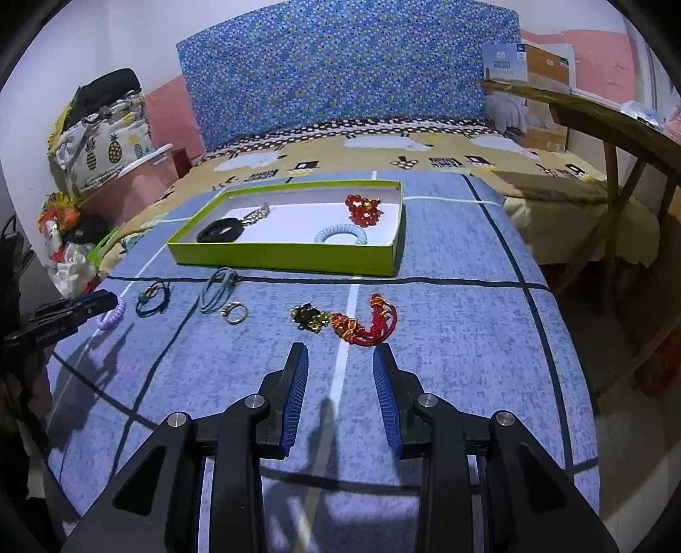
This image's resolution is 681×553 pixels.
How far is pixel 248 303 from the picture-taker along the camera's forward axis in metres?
0.227

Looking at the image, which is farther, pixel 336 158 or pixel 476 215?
pixel 336 158

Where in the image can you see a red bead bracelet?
[363,209]

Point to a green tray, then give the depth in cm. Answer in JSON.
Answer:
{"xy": [281, 258], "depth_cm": 24.5}

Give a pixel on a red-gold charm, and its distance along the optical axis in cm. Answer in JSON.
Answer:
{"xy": [358, 329], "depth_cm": 18.7}

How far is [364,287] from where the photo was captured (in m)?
0.224

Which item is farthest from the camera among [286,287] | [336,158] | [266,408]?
[336,158]

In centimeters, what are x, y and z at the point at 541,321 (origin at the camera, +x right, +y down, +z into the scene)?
(16.7, 2.9, 16.7)

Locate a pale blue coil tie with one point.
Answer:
[341,235]

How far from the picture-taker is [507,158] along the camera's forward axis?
69.5 cm

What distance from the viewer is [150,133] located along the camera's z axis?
87.0 cm

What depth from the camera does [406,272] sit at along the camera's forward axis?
231 millimetres

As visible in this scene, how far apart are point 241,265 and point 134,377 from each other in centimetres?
16.2

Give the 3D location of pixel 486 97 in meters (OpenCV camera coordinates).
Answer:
(0.801, -1.022, 0.973)

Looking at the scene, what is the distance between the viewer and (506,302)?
0.614ft

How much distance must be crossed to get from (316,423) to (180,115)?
70.89 inches

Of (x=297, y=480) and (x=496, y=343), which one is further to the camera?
(x=496, y=343)

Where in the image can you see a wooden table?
[596, 111]

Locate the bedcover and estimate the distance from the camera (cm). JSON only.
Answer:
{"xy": [447, 340], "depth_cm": 17.3}

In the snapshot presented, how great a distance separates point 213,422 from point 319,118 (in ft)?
4.920

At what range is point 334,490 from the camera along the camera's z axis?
109mm

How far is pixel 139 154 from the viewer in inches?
32.01

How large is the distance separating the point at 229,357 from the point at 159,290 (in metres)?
0.162
